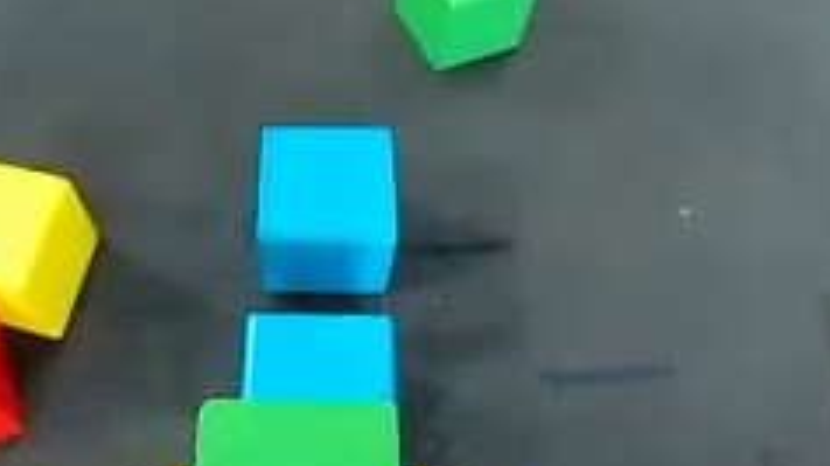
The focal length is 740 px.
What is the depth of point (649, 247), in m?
0.192
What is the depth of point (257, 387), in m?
0.144
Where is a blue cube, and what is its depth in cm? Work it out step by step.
Location: (327, 176)
Opposite edges: (327, 127), (327, 292)
Apparent size = 292 - 127 = 165 px
Physical size ~ 3.9 cm
Depth = focal length * physical size / apparent size = 740 * 3.9 / 165 = 17.5 cm
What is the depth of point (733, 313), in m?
0.182
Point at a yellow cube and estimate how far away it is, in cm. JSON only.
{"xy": [15, 236], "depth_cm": 15.8}
